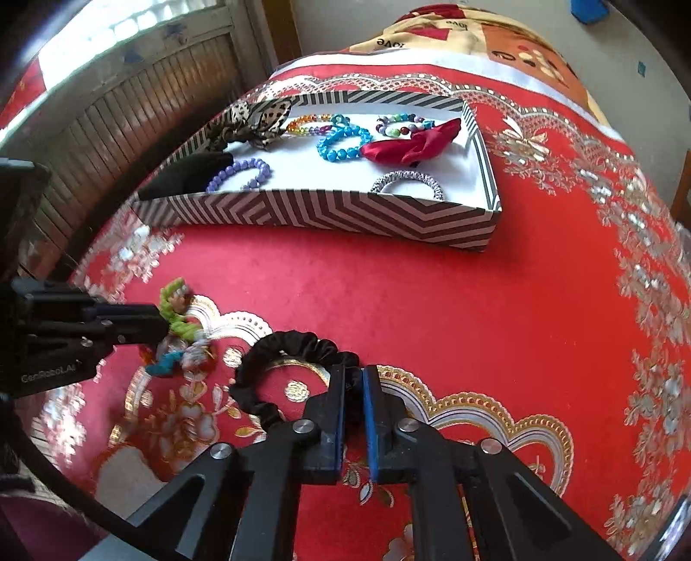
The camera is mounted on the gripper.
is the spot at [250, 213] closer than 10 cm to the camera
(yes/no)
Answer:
No
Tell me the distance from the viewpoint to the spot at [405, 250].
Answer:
Roughly 16.3 cm
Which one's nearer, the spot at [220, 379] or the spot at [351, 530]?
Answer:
The spot at [351, 530]
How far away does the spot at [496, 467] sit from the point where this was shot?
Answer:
Roughly 5.4 cm
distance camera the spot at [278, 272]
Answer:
Roughly 16.7 cm
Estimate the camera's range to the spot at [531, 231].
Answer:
Roughly 16.2 cm
